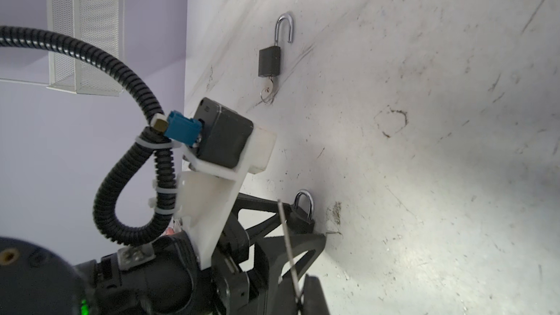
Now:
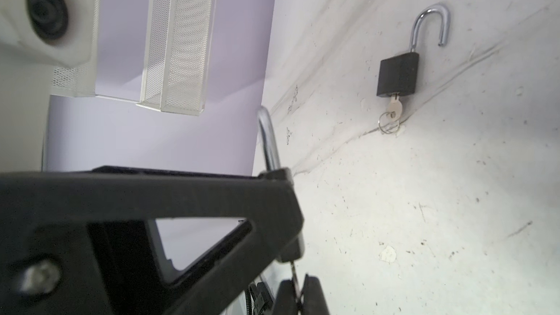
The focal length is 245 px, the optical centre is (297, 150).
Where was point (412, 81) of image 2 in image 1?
[278, 66]
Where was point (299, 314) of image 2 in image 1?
on the gripper
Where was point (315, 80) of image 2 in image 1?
[224, 62]
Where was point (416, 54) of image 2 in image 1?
[278, 47]
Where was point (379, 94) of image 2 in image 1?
[259, 75]
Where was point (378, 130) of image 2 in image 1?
[262, 101]
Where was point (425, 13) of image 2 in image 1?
[282, 17]
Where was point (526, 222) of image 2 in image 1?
[322, 148]
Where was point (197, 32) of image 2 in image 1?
[107, 14]
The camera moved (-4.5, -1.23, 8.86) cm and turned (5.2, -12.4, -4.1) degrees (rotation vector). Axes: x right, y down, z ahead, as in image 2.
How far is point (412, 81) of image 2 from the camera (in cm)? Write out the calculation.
In image 1: (278, 66)
Lens distortion: small
Without the rotation = (278, 66) rotated by (-5.2, 12.4, 4.1) degrees = (336, 90)
Shift in x = 336 - 412 = -76 px
Pixels from centre = 336 - 297 = 39 px
Depth = (focal length * move right - pixels from centre * move ahead) / shift = (245 * (-4.5) - 39 * 8.86) / (-76) = (-1102.5 - 345.54) / (-76) = -1448.04 / (-76) = 19.1 cm
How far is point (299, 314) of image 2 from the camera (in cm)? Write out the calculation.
In image 1: it moves with the camera, so can't triangulate
Estimated depth ≈ 8.0 cm
